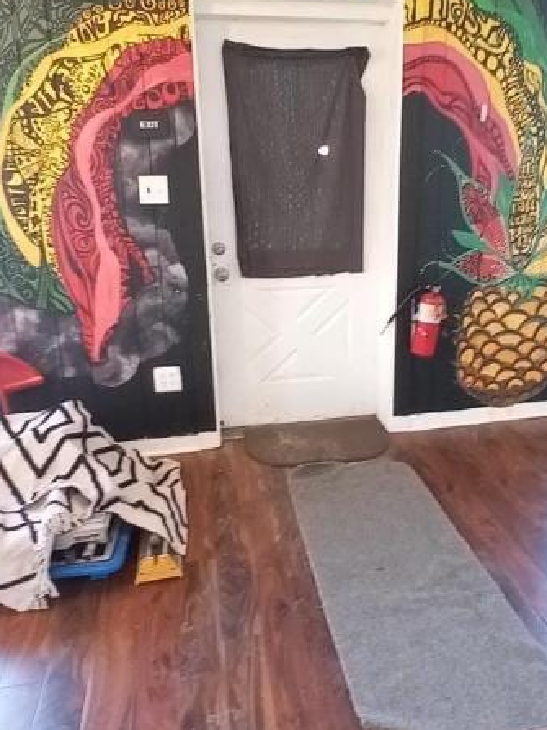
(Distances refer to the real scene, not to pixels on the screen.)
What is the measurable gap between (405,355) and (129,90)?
5.83ft

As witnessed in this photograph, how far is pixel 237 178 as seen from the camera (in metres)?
2.74

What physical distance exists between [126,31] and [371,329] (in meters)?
1.78

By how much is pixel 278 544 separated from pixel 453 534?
68 cm

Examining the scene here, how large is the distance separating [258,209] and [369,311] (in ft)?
2.63

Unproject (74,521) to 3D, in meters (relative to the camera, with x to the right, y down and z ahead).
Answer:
(-0.67, 0.53, 2.09)

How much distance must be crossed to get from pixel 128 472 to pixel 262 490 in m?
0.60

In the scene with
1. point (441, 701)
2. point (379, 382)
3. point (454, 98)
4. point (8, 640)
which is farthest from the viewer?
point (379, 382)

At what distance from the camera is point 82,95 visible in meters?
2.47

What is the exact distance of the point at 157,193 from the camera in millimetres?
2597

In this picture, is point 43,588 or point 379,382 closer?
point 43,588

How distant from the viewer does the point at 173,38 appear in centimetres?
243

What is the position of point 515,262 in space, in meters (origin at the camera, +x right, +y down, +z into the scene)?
(1.26, -0.54, 2.90)

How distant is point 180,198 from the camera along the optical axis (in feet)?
8.59

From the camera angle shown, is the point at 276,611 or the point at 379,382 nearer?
the point at 276,611

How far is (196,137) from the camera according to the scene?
2.55 m

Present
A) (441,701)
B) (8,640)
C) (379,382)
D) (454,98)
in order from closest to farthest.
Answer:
(441,701)
(8,640)
(454,98)
(379,382)

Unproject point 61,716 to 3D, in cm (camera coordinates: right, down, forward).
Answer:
(-55, 92, 163)

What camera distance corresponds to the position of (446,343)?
299 cm

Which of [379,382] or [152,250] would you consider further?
[379,382]

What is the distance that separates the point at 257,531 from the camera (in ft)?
7.70

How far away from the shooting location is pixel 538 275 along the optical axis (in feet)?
9.65

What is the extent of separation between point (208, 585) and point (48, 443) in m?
0.80
